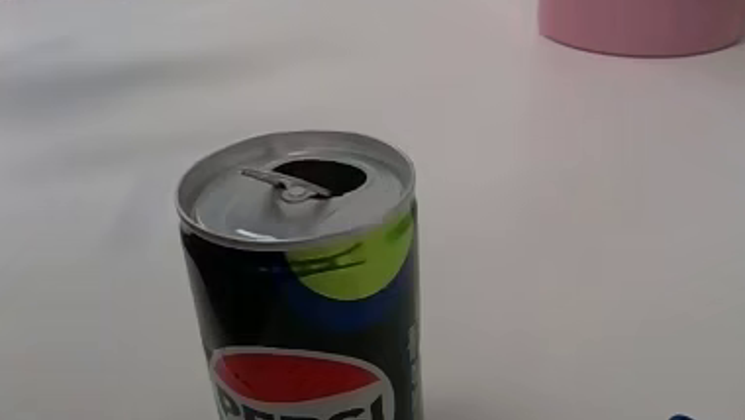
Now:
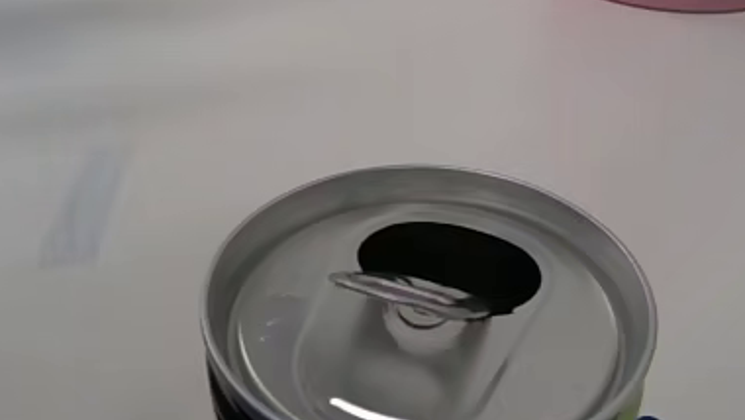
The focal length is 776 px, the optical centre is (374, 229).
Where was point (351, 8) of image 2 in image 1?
[361, 66]
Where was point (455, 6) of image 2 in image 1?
[449, 62]
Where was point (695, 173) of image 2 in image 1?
[621, 183]
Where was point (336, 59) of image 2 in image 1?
[342, 106]
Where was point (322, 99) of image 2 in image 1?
hidden
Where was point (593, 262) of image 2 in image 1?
[391, 172]
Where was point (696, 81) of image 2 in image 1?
[641, 114]
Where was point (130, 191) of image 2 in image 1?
[172, 204]
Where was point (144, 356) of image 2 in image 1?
[174, 311]
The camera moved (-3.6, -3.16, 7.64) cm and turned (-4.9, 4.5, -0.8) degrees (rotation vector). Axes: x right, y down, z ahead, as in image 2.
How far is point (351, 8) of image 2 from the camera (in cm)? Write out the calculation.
In image 1: (361, 66)
Lens distortion: small
Without the rotation = (361, 66) rotated by (4.9, -4.5, 0.8) degrees = (302, -6)
Shift in x = 302 − 351 = -49 px
Pixels from centre = 302 − 374 = -72 px
Depth = (focal length × move right − pixels from centre × move ahead) ÷ shift = (776 × (-3.6) − (-72) × 7.64) ÷ (-49) = (-2793.6 − (-550.08)) ÷ (-49) = -2243.52 ÷ (-49) = 45.8 cm
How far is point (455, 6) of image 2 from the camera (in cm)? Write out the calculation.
In image 1: (449, 62)
Lens distortion: small
Without the rotation = (449, 62) rotated by (4.9, -4.5, 0.8) degrees = (392, -7)
Shift in x = 392 − 455 = -63 px
Pixels from centre = 392 − 374 = 18 px
Depth = (focal length × move right − pixels from centre × move ahead) ÷ shift = (776 × (-3.6) − 18 × 7.64) ÷ (-63) = (-2793.6 − 137.52) ÷ (-63) = -2931.12 ÷ (-63) = 46.5 cm
